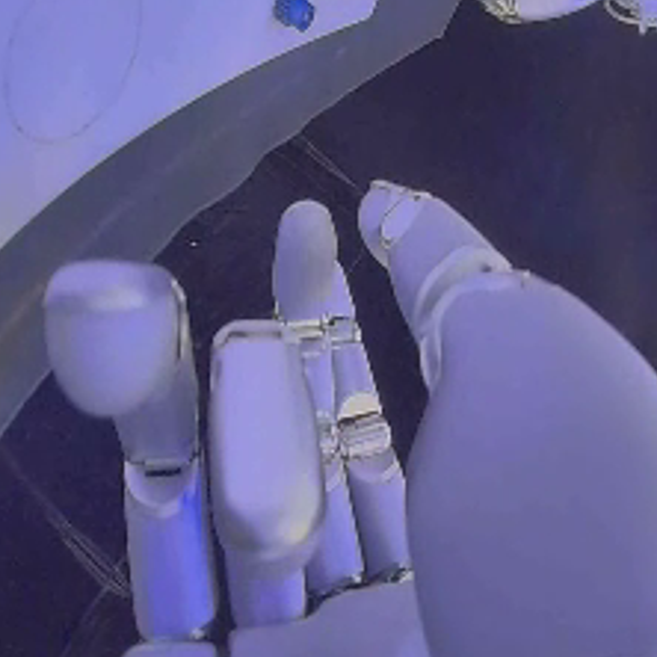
Which sits closer to the camera, point [131, 238] or point [161, 75], in this frame?

point [161, 75]

How far is point [643, 267] from where the picture was taken (inches)?

33.3

State how much farther from the camera point [631, 170] is than point [261, 81]. Use inches.

17.1

